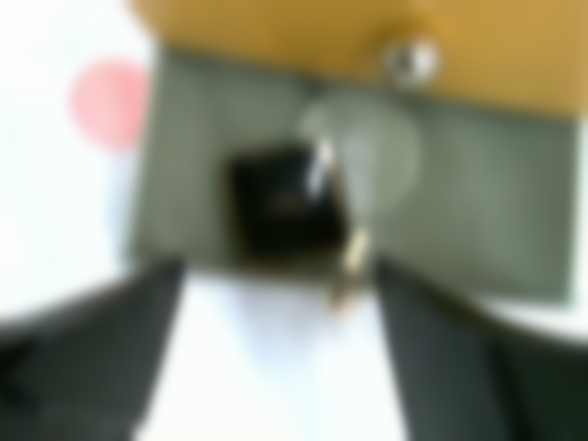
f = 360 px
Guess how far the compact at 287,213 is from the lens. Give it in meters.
0.202

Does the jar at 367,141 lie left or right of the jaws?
right

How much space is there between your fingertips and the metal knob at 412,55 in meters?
0.095

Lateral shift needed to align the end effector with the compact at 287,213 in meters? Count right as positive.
+0.002

